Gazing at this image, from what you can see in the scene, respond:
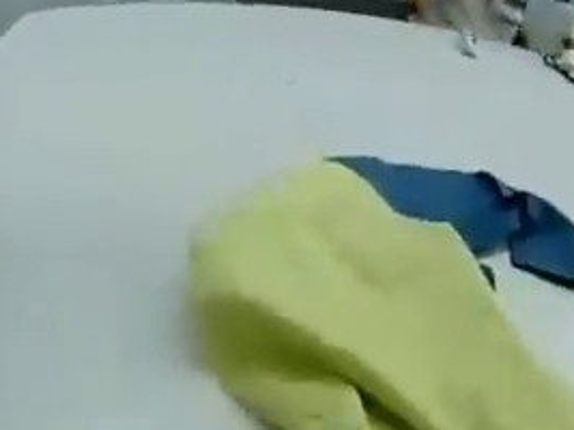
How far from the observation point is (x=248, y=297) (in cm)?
23.2

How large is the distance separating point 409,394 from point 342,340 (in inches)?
1.92

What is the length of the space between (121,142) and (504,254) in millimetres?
383

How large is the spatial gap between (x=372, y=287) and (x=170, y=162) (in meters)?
0.221

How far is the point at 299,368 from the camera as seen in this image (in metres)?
0.234

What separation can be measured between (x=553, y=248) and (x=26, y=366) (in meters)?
0.456

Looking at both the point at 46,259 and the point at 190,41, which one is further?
the point at 190,41

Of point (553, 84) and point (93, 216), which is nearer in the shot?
point (93, 216)

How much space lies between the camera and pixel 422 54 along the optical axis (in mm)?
914

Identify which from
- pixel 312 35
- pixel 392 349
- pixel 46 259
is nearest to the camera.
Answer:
pixel 392 349

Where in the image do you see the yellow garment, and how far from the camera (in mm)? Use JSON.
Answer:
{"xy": [392, 351], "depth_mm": 256}

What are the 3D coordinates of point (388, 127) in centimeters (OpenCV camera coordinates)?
(12.7, -10.9, 55.4)

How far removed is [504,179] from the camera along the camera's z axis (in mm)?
503

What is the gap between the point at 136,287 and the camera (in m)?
0.288

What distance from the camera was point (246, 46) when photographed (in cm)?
74.3

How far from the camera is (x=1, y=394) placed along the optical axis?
0.670 feet

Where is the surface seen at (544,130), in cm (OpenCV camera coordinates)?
(45.3, -15.1, 69.6)

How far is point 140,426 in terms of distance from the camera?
0.693 feet
